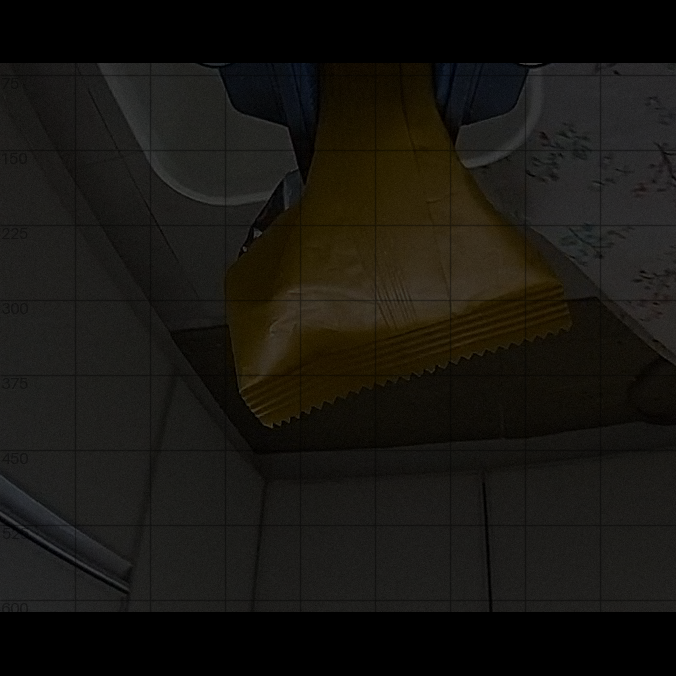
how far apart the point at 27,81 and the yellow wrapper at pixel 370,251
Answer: Estimated: 62.8cm.
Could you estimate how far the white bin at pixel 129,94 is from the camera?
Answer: It's roughly 29.5cm from the lens.
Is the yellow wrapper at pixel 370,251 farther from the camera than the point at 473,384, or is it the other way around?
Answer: That would be the point at 473,384.
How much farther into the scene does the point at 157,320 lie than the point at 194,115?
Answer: Estimated 50.5cm.
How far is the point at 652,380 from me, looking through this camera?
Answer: The point at 652,380 sits about 92.4cm away.
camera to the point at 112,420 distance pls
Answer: Roughly 64.3cm.
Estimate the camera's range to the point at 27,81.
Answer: I'd say 55.4cm.
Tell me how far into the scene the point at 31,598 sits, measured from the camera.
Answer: Looks like 46.4cm.
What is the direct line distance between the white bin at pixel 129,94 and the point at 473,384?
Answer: Estimated: 77.0cm.
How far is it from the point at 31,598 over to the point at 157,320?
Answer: About 47.7cm.
